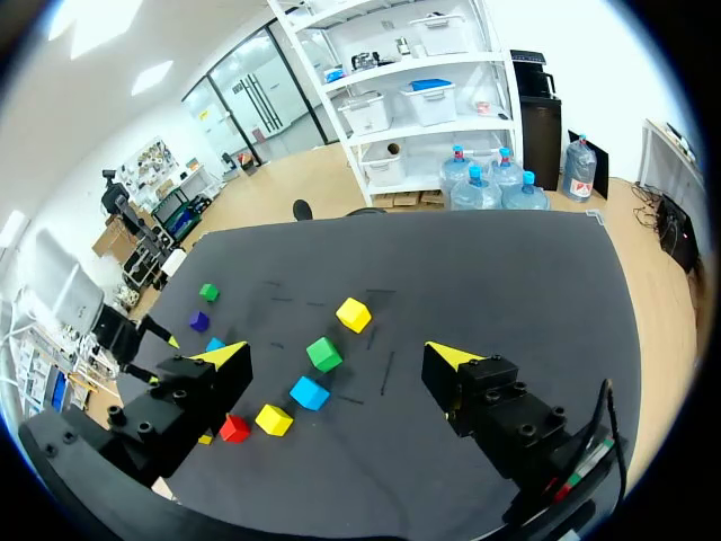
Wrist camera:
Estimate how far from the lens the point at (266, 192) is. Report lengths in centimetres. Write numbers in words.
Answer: Three hundred two centimetres.
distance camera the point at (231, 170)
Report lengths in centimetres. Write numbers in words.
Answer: Four hundred thirty-four centimetres.
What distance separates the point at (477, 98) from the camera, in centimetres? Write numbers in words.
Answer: One hundred eighteen centimetres.
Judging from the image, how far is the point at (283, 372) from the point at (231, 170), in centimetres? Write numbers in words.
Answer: Five hundred seven centimetres.
